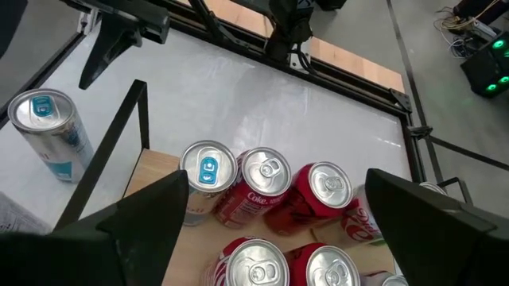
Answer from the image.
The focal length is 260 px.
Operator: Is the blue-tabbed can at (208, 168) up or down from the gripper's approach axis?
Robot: Down
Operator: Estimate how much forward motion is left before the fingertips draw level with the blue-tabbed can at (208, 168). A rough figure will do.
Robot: 0.11 m
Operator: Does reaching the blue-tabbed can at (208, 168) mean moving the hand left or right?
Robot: Left
